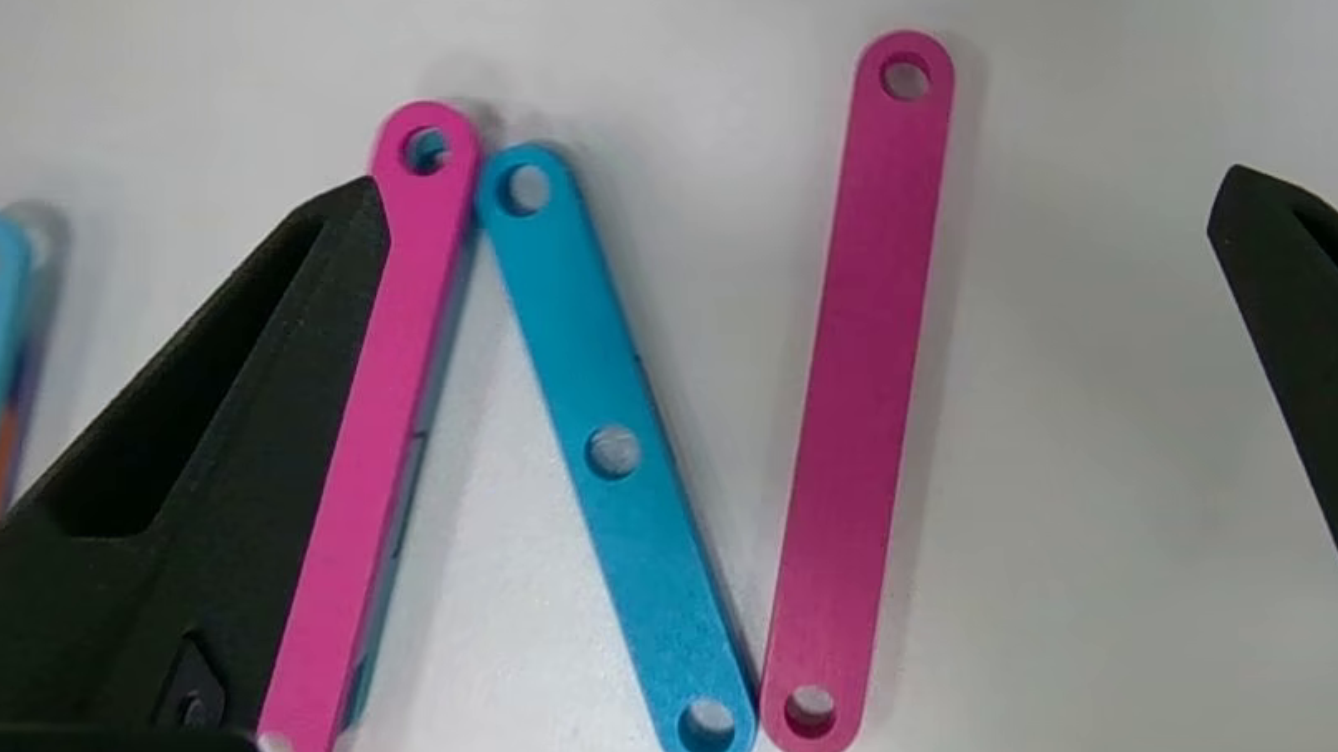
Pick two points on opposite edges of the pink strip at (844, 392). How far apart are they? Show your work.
True size ≈ 1.8 cm
Opposite edges: (808, 387), (910, 403)
Apparent size = √((910 - 808)² + (403 - 387)²) = 103 px
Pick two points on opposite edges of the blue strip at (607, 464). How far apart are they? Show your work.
True size ≈ 1.8 cm
Opposite edges: (571, 477), (667, 444)
Apparent size = √((667 - 571)² + (477 - 444)²) = 102 px
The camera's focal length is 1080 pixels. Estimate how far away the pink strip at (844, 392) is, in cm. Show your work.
Distance = focal length · true size / apparent size = 1080 · 1.8 / 103 = 18.9 cm
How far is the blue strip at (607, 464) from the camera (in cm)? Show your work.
Distance = focal length · true size / apparent size = 1080 · 1.8 / 102 = 19.1 cm
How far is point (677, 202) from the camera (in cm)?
20.4
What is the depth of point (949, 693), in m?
0.189
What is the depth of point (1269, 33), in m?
0.194
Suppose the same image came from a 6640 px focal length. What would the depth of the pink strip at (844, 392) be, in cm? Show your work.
Distance = focal length · true size / apparent size = 6640 · 1.8 / 103 = 116.0 cm
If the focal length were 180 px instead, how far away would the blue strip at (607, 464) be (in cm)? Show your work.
Distance = focal length · true size / apparent size = 180 · 1.8 / 102 = 3.2 cm
